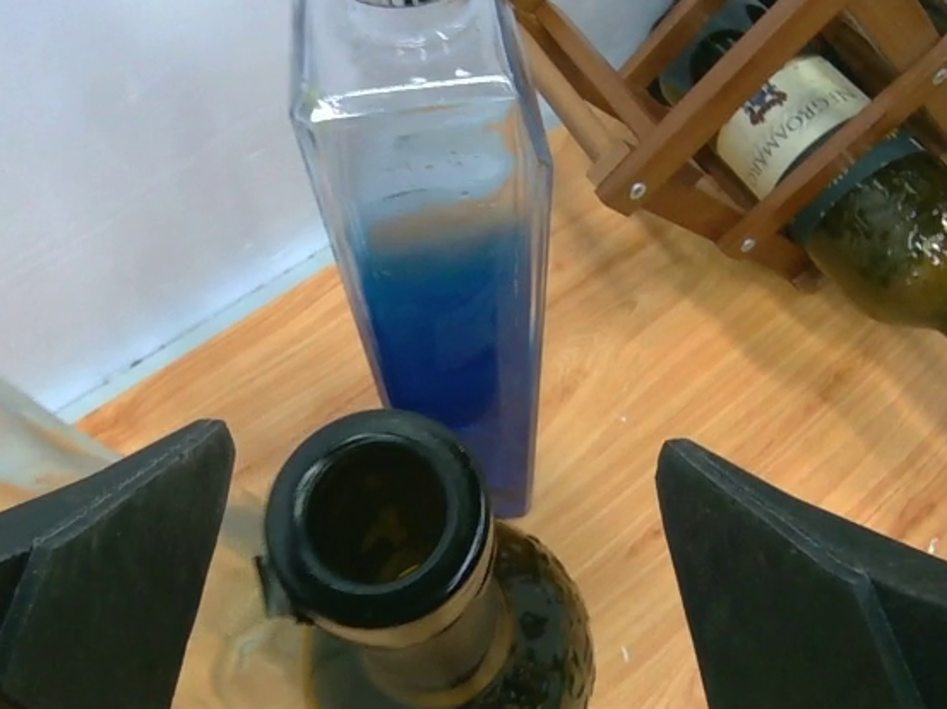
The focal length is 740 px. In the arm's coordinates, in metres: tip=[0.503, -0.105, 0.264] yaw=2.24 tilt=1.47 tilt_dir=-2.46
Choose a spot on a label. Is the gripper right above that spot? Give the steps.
Label: pixel (809, 100)
Where the gripper would land: (505, 683)
Gap right in the image ≈ 0.167 m
Gap up in the image ≈ 0.253 m
Image right, in the arm's axes = (cos(yaw), sin(yaw)) = (cos(2.24), sin(2.24)) = (-0.620, 0.784)
Image up, in the arm's axes = (-sin(yaw), cos(yaw)) = (-0.784, -0.620)
Move = gap right * image right + gap up * image up = 0.167 * (-0.620, 0.784) + 0.253 * (-0.784, -0.620) = (-0.302, -0.026) m
Goal = tip + move = (0.503, -0.105) + (-0.302, -0.026) = (0.201, -0.131) m
Distance to move = sqrt((-0.302)^2 + (-0.026)^2) = 0.303 m
Lined up (within 0.02 m)? 0.303 >= 0.02, so no
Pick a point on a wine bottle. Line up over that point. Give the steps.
Wine bottle: pixel (899, 232)
Where the gripper would land: (505, 683)
Gap right in the image ≈ 0.194 m
Gap up in the image ≈ 0.178 m
Image right, in the arm's axes = (cos(yaw), sin(yaw)) = (cos(2.24), sin(2.24)) = (-0.620, 0.784)
Image up, in the arm's axes = (-sin(yaw), cos(yaw)) = (-0.784, -0.620)
Move = gap right * image right + gap up * image up = 0.194 * (-0.620, 0.784) + 0.178 * (-0.784, -0.620) = (-0.260, 0.042) m
Goal = tip + move = (0.503, -0.105) + (-0.260, 0.042) = (0.243, -0.063) m
Distance to move = sqrt((-0.260)^2 + 0.042^2) = 0.263 m
Already lined up (within 0.02 m)? 0.263 >= 0.02, so no
